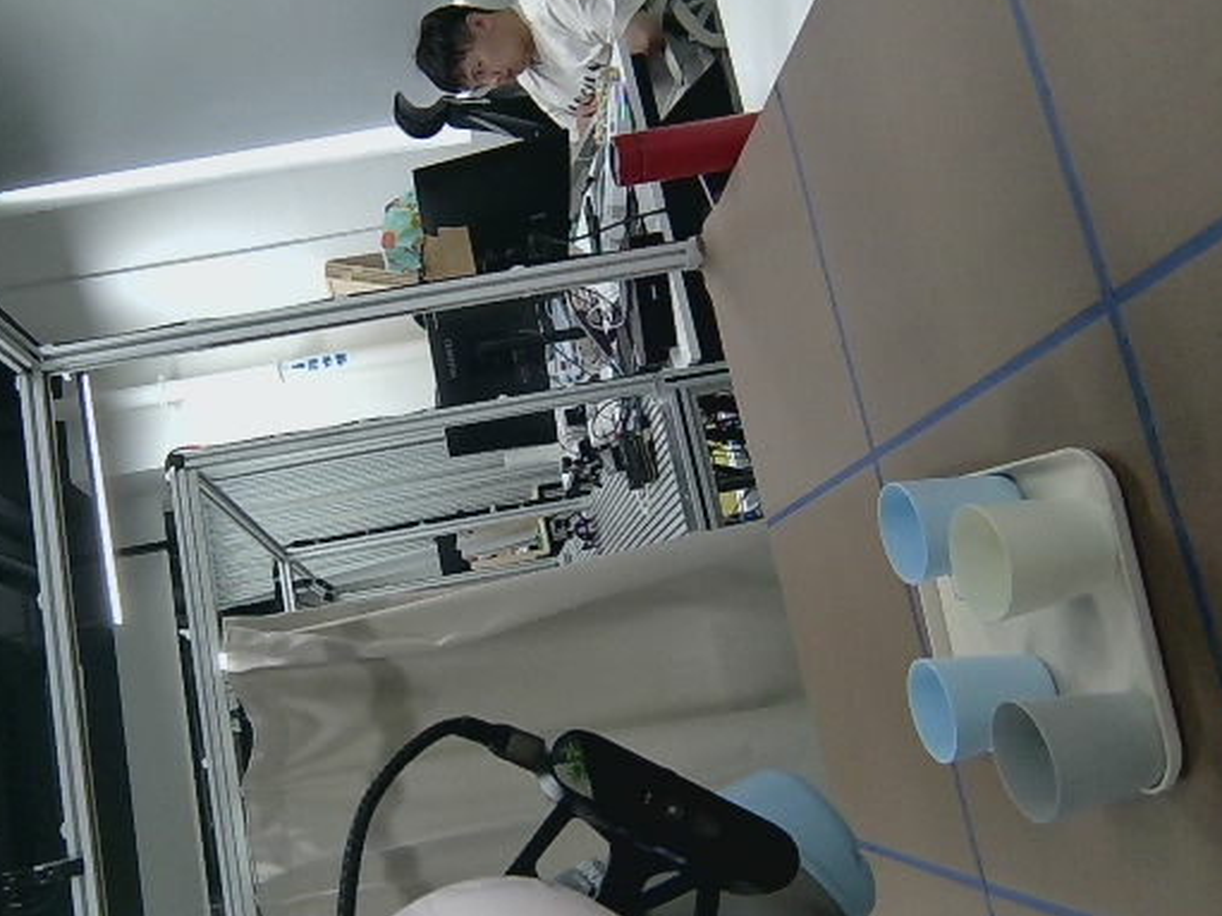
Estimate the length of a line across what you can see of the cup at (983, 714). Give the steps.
Actual size ~ 6.9 cm
Edge pixels: (980, 655), (985, 748)
Size in pixels = sqrt((985 - 980)**2 + (748 - 655)**2) = 93 px
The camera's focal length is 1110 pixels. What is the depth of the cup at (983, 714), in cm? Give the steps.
Depth = focal length * actual size / size in pixels = 1110 * 6.9 / 93 = 82.4 cm
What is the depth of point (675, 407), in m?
2.082
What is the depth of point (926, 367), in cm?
91.2
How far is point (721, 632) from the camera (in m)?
1.985
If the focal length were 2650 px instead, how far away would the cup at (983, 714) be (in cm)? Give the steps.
Depth = focal length * actual size / size in pixels = 2650 * 6.9 / 93 = 196.6 cm
